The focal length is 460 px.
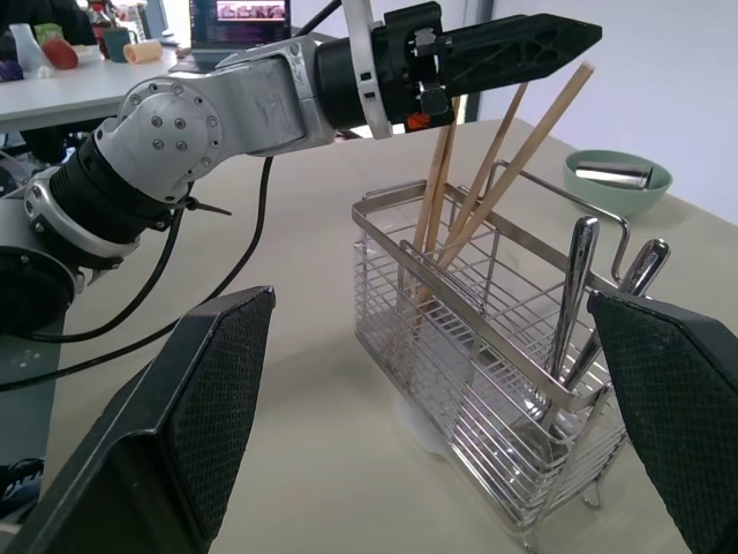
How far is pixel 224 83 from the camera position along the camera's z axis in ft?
0.76

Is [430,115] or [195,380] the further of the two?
[430,115]

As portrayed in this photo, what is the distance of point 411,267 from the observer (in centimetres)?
26.4

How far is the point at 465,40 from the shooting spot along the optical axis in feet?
0.69

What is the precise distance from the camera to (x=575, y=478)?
0.27 metres

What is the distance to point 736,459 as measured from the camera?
0.201 feet

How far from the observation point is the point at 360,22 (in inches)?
8.54

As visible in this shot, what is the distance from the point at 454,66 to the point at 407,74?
0.075ft

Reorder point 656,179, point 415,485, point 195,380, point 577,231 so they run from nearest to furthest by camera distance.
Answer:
point 195,380 < point 577,231 < point 415,485 < point 656,179

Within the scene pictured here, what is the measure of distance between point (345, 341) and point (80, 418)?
210 mm

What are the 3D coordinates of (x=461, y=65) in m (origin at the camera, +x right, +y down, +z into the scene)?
(0.047, -0.100, 0.215)

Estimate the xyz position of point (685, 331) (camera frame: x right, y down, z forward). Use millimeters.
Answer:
(52, 9, 72)

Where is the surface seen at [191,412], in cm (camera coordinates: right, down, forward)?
(-2.4, 1.9, 6.3)

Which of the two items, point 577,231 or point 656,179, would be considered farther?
point 656,179

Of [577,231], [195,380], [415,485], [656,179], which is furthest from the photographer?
[656,179]

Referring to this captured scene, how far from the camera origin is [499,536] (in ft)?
0.90

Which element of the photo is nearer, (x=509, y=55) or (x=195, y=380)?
(x=195, y=380)

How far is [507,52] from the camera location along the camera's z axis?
20.8cm

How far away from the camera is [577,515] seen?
0.927 ft

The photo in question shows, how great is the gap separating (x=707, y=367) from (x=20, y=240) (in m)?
0.30

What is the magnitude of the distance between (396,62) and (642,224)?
0.52m

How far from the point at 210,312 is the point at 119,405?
2.2 cm
